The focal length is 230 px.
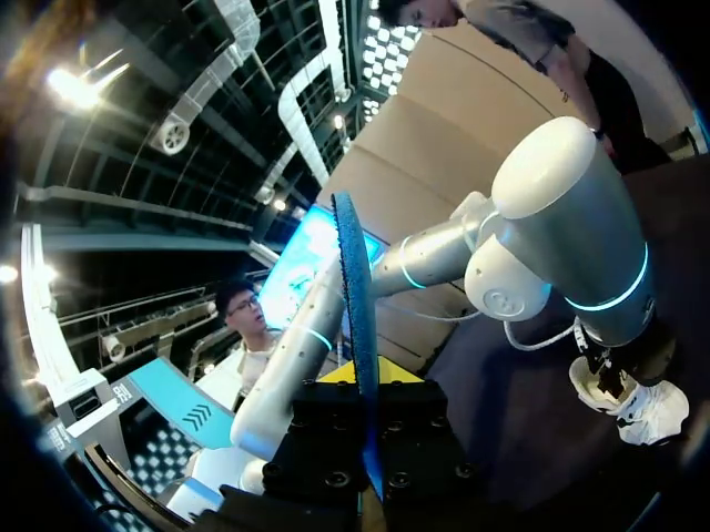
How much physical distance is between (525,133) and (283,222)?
23.152ft

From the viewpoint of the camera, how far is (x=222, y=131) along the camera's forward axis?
3404 mm

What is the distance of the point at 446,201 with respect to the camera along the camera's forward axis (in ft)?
6.596

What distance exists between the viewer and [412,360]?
7.552 feet

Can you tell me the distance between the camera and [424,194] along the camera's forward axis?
200.4 centimetres

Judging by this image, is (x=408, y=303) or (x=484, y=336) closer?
(x=484, y=336)

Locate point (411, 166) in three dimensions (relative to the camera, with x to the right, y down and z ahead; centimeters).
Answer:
(36.4, -96.6, 196.5)

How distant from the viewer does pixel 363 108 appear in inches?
216.22

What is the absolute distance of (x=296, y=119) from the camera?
4.473 m

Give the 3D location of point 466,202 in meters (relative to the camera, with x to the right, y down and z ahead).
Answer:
(0.786, -0.579, 1.758)

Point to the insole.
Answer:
(353, 289)

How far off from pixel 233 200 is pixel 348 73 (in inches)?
184.47

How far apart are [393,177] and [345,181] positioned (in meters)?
0.430

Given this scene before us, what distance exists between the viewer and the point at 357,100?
5295 mm

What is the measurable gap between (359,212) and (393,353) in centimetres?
141.6

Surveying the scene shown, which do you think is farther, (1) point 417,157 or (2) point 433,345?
(2) point 433,345

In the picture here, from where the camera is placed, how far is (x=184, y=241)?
13.534 feet
